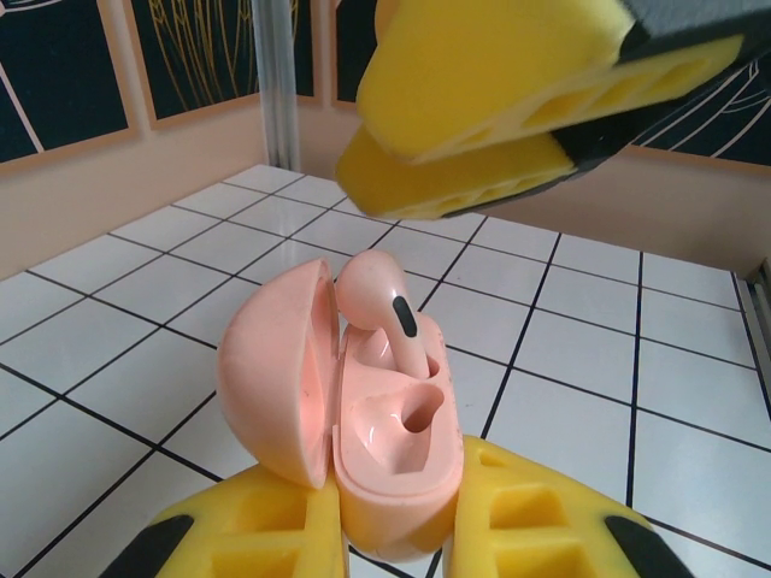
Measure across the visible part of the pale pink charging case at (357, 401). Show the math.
Real size ≈ 4.2 cm
Edge pixels: (245, 302), (457, 489)
Apparent size = √((457 - 245)² + (489 - 302)²) = 283 px
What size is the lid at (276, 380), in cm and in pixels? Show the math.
Real size ≈ 3.2 cm
Edge pixels: (272, 470), (282, 273)
Apparent size = √((282 - 272)² + (470 - 273)²) = 197 px
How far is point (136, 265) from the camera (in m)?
0.521
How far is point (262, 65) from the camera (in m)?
0.743
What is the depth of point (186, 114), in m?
0.644
